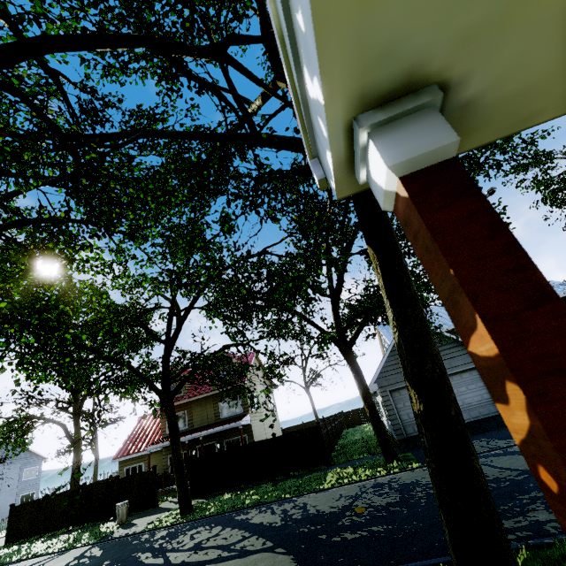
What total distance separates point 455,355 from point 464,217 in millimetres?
18707

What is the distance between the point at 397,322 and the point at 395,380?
13.4 meters

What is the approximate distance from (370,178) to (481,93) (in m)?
0.34

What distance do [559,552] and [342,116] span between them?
7136 mm

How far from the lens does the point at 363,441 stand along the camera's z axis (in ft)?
62.6

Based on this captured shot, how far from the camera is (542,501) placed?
239 inches

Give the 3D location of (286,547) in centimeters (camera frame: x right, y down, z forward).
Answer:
(10, 674, 720)

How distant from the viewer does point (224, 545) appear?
8.52 meters

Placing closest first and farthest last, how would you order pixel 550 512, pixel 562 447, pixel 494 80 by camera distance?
pixel 562 447 < pixel 494 80 < pixel 550 512

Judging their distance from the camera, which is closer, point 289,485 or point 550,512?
point 550,512

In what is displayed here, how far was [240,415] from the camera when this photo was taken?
22.8 m

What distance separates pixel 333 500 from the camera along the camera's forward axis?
988 centimetres

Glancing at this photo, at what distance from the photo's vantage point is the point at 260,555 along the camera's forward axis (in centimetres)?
716

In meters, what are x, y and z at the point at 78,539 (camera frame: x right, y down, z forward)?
(-10.26, 12.88, 14.19)

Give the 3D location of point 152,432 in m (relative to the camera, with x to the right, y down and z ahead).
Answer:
(-11.99, 13.70, 26.02)

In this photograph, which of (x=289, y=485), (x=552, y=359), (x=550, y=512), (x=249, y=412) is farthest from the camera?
(x=249, y=412)

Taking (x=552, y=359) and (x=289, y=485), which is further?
(x=289, y=485)

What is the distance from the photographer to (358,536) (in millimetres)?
6770

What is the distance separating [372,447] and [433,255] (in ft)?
63.9

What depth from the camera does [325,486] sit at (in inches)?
474

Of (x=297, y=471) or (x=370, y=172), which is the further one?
(x=297, y=471)

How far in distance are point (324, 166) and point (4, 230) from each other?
719 inches

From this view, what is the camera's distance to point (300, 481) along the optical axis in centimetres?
1366
